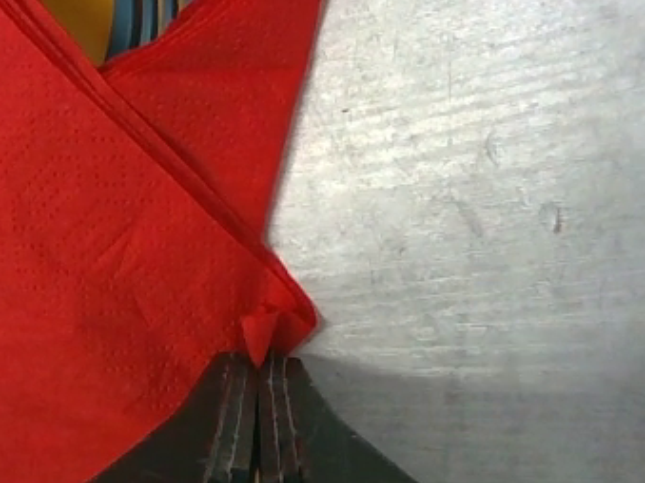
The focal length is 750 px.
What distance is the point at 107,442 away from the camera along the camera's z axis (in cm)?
15.7

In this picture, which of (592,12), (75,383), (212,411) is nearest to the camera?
(212,411)

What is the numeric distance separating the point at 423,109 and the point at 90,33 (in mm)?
65

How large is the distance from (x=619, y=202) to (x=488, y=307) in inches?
1.10

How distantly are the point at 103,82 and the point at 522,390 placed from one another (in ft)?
0.31

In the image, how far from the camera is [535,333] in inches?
5.25

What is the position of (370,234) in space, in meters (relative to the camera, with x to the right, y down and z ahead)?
(0.009, -0.001, 0.143)

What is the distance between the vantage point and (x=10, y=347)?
0.509 ft

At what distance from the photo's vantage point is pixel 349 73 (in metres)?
0.14

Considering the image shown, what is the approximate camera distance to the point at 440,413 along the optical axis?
0.461 ft

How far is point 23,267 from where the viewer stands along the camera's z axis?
0.15 meters

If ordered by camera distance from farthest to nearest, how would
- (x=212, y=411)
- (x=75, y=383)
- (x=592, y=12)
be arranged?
(x=75, y=383) > (x=592, y=12) > (x=212, y=411)

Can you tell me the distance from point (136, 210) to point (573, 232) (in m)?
0.08

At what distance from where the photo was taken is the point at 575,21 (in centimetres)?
12.8

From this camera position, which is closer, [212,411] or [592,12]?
[212,411]

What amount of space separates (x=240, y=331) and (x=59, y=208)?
0.144 ft

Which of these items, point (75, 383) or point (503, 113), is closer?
point (503, 113)

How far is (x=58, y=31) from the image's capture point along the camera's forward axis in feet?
0.46

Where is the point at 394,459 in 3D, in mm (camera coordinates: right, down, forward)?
(14, 42, 144)

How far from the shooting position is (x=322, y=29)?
0.14m

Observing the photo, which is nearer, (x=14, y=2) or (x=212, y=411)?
(x=212, y=411)

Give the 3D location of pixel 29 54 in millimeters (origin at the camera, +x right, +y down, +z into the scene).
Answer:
(-56, -36, 141)
